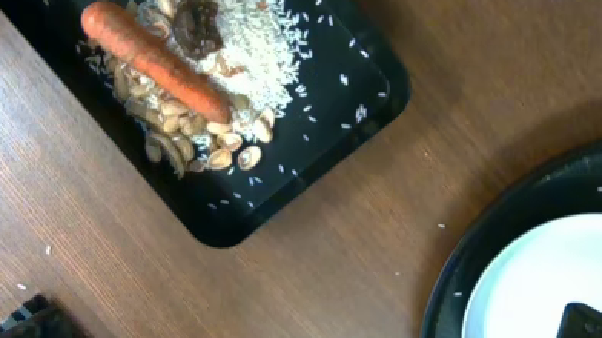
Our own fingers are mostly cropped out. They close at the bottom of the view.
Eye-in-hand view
How far is the orange carrot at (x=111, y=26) beyond where the jaws currently end, along the gripper axis in inches? Roughly is fine. 11 inches
Estimate depth: the black tray at (x=220, y=203). Answer in inches. Roughly is fine. 15 inches
Distance and direction, both horizontal and vertical, from the gripper's aim to the orange carrot in inches? Roughly is fine. left by 6 inches and up by 0 inches
Tell me whether the black tray at (x=220, y=203) is left or right of the end effector. left
